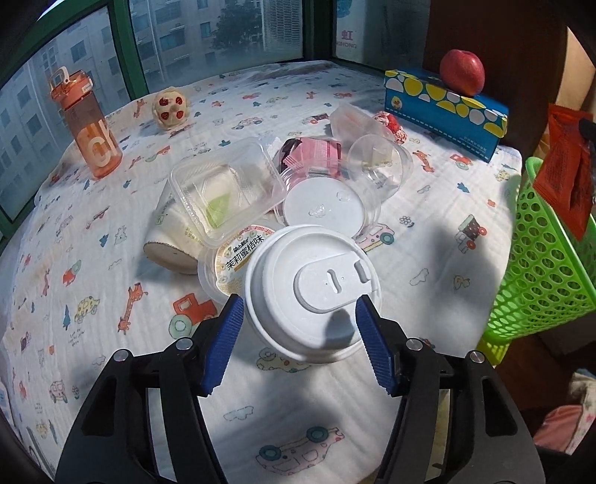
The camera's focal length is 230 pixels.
how far away is the white lidded paper cup at pixel (313,290) from the camera in this shot
Measure in centimetres. Answer: Maybe 12.0 centimetres.
Depth to the round white lid at pixel (324,204), please. Measure in centimetres. Answer: About 20.9 centimetres.
From this vantage point, how far off is the small plush toy at pixel (171,106) (centimetres)? Answer: Roughly 32.4 centimetres from the viewpoint.
